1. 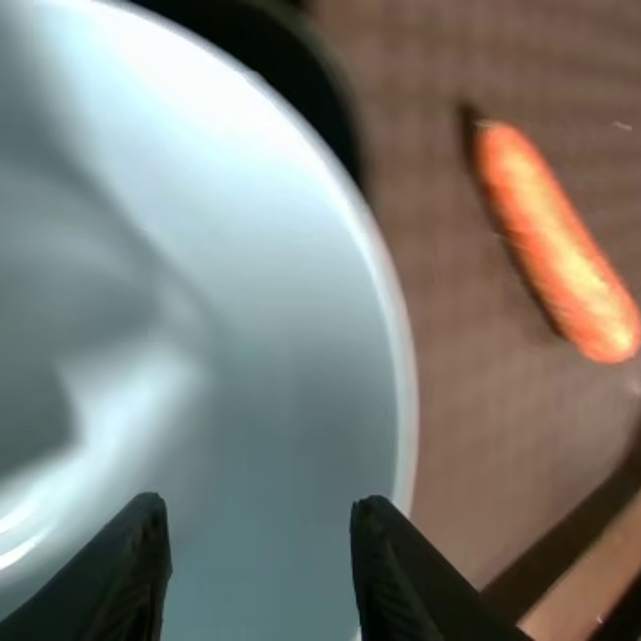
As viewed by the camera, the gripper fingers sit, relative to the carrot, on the left.
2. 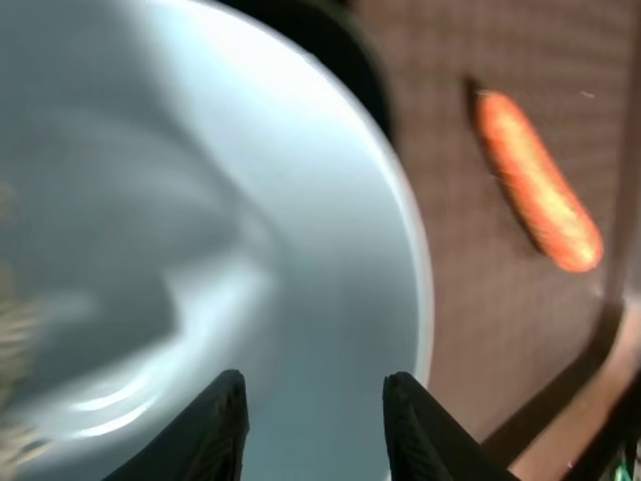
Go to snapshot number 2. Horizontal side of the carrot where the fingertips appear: left
